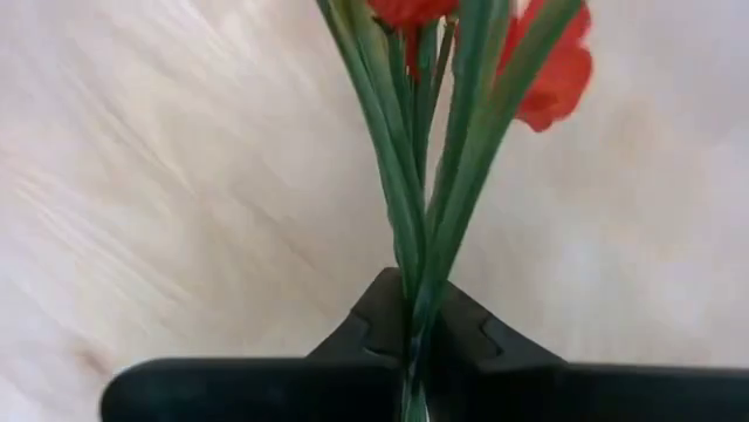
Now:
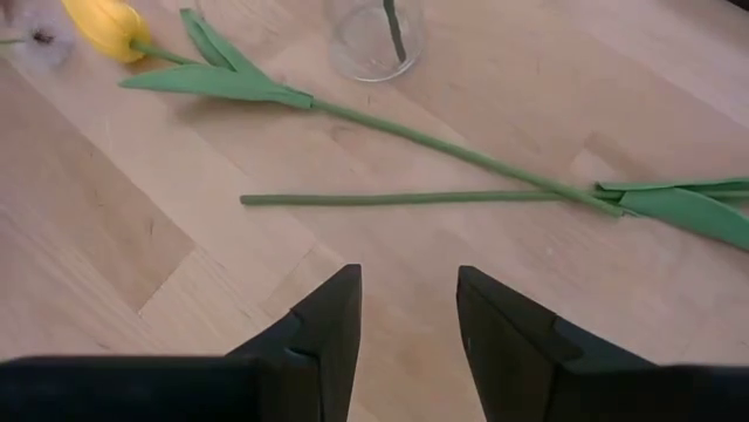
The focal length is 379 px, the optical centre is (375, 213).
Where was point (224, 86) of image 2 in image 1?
out of view
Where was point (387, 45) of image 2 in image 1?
out of view
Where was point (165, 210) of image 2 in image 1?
out of view
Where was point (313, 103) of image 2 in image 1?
out of view
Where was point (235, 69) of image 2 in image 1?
out of view
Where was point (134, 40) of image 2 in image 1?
out of view
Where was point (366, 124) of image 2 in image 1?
out of view
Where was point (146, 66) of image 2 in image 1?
out of view
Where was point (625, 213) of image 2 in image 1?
out of view
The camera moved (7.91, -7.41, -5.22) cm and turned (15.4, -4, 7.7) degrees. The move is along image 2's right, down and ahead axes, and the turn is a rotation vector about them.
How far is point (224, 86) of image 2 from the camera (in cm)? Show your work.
In image 1: out of view, so can't triangulate
Estimated depth ≈ 20.9 cm
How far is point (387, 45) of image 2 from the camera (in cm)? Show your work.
In image 1: out of view, so can't triangulate
Estimated depth ≈ 22.5 cm
